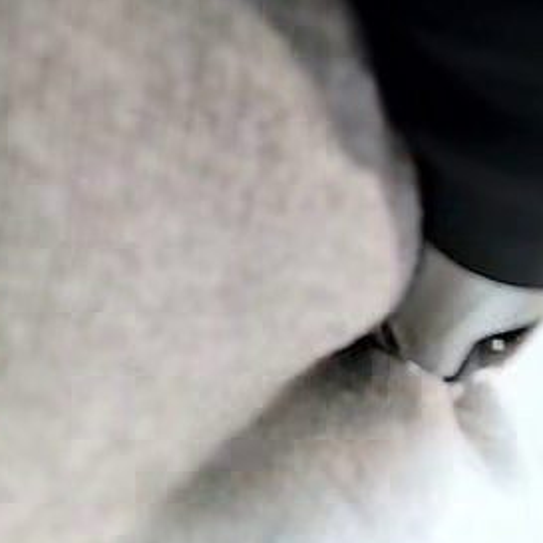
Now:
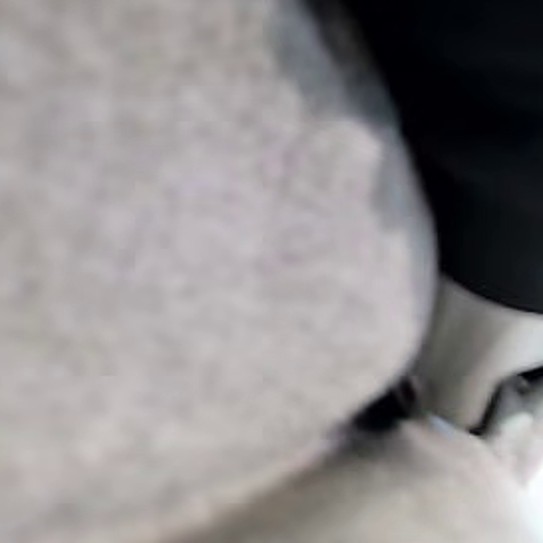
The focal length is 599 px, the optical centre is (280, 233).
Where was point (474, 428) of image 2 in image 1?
on the gripper
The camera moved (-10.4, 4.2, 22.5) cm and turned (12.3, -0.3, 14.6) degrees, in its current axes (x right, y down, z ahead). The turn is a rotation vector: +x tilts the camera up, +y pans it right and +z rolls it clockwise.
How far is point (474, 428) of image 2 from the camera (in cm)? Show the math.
Same point in image 1: it moves with the camera, so can't triangulate
Depth ≈ 9.7 cm
